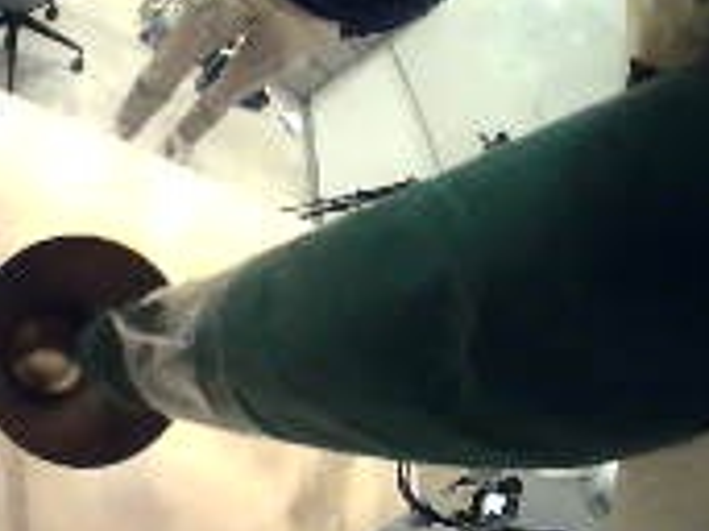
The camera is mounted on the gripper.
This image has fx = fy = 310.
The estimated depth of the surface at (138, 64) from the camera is 1.21 m.
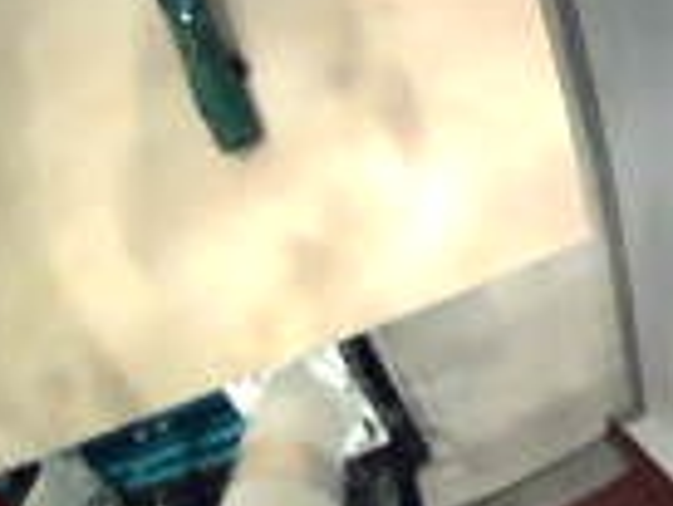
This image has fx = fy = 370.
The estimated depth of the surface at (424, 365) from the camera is 1.20 m.
